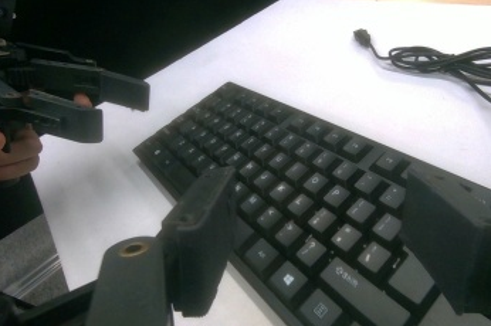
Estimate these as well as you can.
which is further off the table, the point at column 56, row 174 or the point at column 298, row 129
point at column 298, row 129
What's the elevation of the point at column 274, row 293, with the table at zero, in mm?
16
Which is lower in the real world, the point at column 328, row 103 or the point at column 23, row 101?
point at column 328, row 103
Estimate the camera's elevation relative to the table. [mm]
173
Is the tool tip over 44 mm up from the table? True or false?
true
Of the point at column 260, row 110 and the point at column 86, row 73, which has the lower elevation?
point at column 260, row 110
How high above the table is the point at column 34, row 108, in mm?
108
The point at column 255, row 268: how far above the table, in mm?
17
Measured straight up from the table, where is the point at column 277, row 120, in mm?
21
